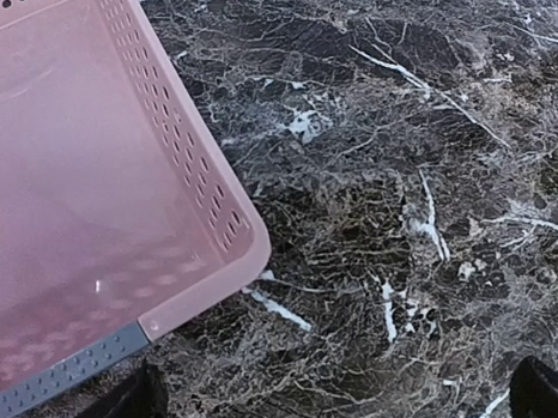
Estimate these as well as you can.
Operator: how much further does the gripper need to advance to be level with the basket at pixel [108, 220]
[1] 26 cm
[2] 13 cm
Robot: [2] 13 cm
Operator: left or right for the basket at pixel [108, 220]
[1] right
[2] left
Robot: [2] left
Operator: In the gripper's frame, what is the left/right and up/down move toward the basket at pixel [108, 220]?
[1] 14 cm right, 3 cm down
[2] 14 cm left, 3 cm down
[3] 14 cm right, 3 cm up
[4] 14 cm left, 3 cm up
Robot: [2] 14 cm left, 3 cm down
